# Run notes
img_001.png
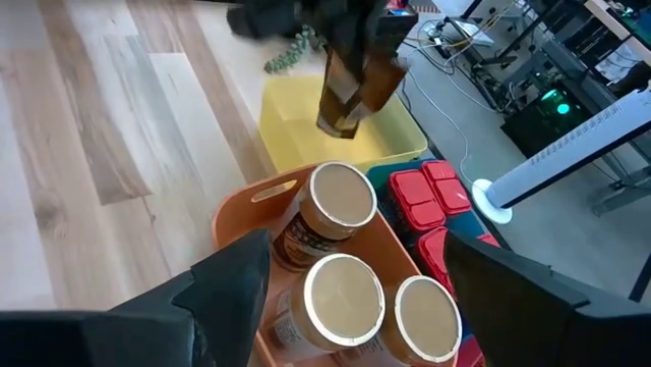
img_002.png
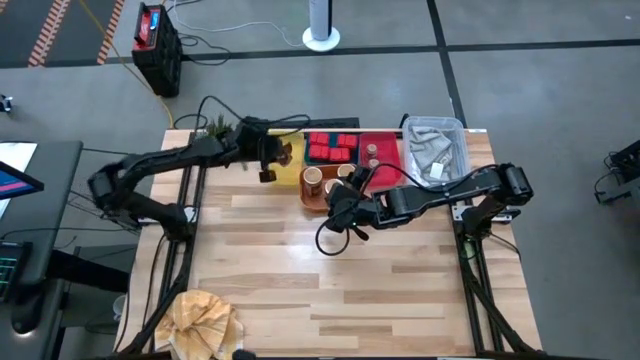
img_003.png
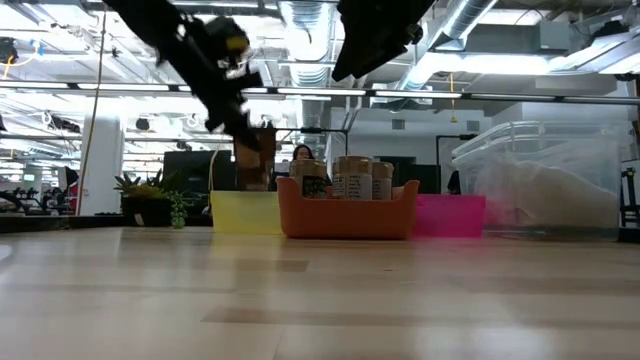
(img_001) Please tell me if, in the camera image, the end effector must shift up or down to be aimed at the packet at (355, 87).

up

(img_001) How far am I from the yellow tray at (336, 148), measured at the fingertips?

13.5 inches

